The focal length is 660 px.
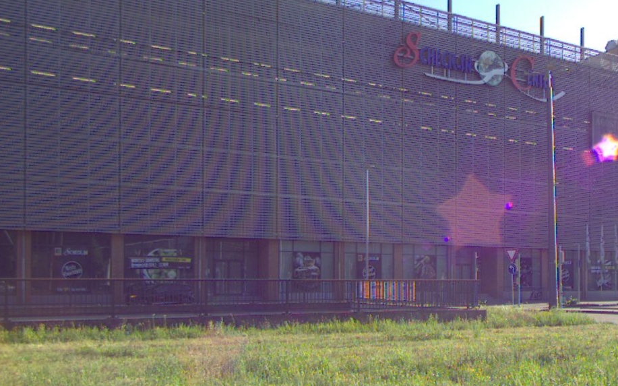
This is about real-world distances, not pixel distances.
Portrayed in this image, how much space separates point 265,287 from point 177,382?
39.5 meters

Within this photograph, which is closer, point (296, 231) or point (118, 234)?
point (118, 234)

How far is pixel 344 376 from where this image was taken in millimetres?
8428

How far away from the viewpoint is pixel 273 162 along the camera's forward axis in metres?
49.1

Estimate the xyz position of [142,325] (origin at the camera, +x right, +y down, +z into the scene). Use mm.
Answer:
(-4344, 3368, 17727)

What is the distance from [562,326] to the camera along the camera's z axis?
757 inches

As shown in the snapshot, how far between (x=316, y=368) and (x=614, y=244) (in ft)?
202

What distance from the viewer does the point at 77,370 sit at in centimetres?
907

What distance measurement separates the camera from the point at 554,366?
9.80 metres

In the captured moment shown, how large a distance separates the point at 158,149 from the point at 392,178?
18172 mm

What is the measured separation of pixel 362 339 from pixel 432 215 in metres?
40.3

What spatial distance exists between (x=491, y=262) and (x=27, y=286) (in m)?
36.6

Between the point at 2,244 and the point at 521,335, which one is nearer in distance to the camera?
the point at 521,335

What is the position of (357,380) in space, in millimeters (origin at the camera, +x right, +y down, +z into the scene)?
(627, 2346, 8423)

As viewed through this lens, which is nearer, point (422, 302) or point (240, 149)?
point (422, 302)

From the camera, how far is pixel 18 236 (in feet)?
138

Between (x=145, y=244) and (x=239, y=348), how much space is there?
33.3 metres

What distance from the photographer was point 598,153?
63345mm

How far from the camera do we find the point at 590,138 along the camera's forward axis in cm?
6257

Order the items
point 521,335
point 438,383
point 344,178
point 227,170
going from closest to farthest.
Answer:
point 438,383 < point 521,335 < point 227,170 < point 344,178

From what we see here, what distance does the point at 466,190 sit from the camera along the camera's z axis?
5590 cm

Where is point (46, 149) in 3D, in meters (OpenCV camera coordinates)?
(-15.76, -2.38, 42.68)

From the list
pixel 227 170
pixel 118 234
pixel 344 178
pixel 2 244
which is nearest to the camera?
pixel 2 244
